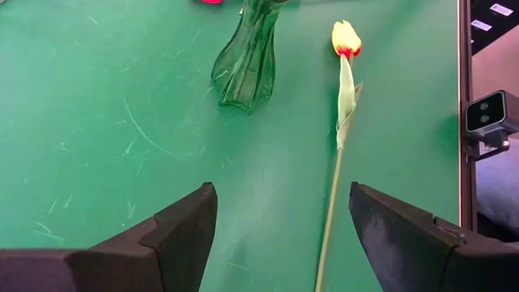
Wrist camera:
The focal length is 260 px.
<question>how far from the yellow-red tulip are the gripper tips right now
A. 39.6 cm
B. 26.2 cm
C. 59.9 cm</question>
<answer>B. 26.2 cm</answer>
